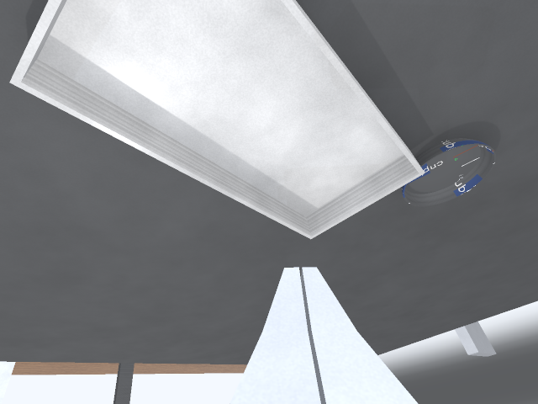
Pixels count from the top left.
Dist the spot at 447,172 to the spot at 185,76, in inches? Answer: 7.9
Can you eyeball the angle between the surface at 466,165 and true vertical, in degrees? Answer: 90
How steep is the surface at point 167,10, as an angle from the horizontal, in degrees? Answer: 0
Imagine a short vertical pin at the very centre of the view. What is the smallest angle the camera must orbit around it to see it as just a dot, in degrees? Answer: 52
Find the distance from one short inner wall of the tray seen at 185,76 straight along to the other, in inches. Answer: 7.5
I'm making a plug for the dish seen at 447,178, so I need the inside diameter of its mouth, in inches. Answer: 2.5
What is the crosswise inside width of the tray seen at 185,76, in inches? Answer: 3.5
